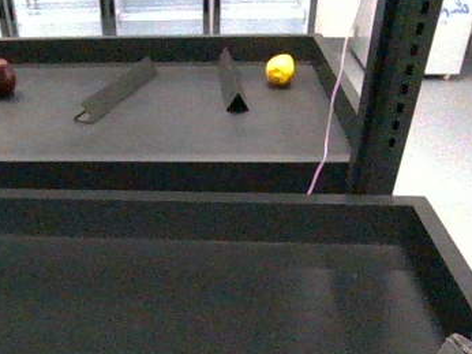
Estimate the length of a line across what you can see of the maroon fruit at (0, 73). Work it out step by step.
True size ≈ 9.3 cm
Edge pixels: (0, 59), (0, 97)
Size in pixels = 97 - 59 = 38 px
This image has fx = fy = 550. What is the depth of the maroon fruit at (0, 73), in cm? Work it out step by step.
Depth = focal length × true size / size in pixels = 550 × 9.3 / 38 = 134.6 cm
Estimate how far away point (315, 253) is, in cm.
79.0
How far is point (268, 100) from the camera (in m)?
1.288
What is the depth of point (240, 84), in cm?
139.7
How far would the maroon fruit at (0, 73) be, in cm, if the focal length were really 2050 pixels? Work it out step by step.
Depth = focal length × true size / size in pixels = 2050 × 9.3 / 38 = 501.7 cm
